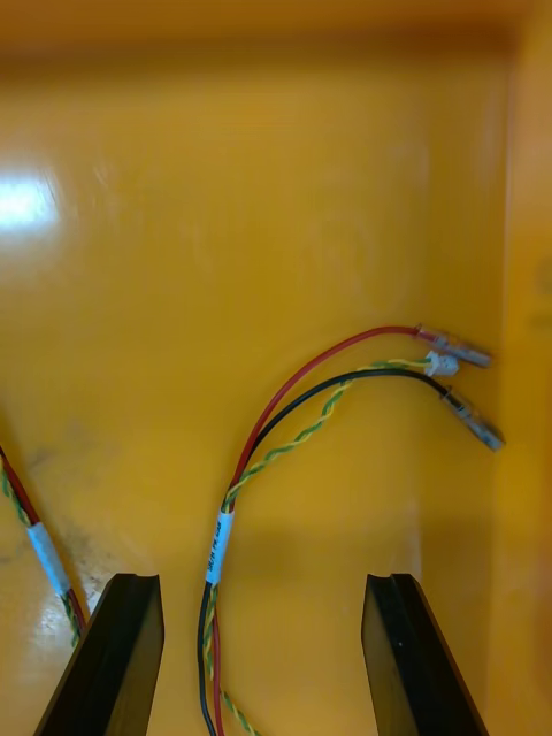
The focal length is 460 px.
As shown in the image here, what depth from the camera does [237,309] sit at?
12.8cm

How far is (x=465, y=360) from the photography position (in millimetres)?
129

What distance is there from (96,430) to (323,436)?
0.07m

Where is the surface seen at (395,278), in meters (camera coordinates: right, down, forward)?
(0.036, -0.025, 0.127)

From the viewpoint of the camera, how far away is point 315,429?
0.441 feet

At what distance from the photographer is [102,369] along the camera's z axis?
13.0 cm

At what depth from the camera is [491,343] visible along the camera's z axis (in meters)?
0.13

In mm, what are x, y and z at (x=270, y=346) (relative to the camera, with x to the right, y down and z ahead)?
(1, -6, 130)

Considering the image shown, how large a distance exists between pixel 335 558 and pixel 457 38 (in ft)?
0.49

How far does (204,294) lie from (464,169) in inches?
3.09

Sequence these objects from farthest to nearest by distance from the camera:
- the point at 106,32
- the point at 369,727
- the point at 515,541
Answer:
the point at 369,727
the point at 515,541
the point at 106,32

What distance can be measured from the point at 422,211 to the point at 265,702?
166 mm

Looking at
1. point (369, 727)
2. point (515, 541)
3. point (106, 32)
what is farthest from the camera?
point (369, 727)

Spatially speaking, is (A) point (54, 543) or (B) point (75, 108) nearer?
(B) point (75, 108)

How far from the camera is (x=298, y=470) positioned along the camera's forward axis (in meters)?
0.14

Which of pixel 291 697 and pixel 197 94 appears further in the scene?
pixel 291 697

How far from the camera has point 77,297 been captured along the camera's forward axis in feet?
0.41

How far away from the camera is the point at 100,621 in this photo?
89 millimetres

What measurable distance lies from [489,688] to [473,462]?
8.3 cm

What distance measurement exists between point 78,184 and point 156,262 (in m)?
0.03

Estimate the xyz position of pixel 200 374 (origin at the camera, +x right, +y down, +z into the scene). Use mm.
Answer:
(-19, 2, 131)

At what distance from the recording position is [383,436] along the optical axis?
136mm

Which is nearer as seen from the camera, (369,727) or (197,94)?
(197,94)
